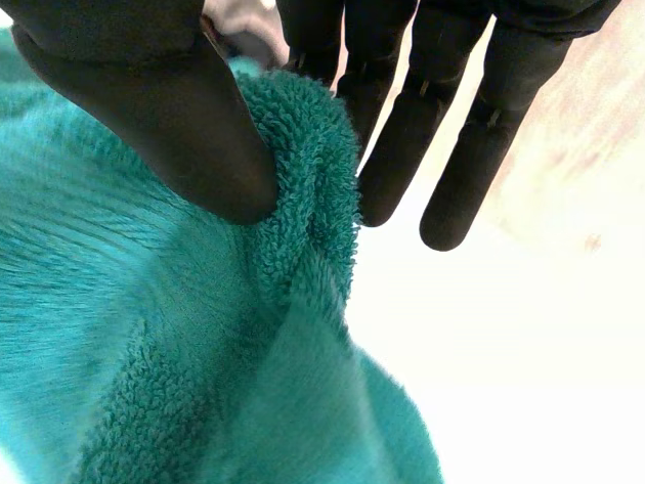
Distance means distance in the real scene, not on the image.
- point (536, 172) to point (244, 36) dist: 48.1 centimeters.
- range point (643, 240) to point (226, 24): 64.0 centimeters.
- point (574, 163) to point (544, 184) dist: 5.1 centimeters.
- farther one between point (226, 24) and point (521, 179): Point (521, 179).
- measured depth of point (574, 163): 60.0 centimeters.
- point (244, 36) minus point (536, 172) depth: -11.2 centimeters.
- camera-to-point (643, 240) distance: 56.4 centimeters.
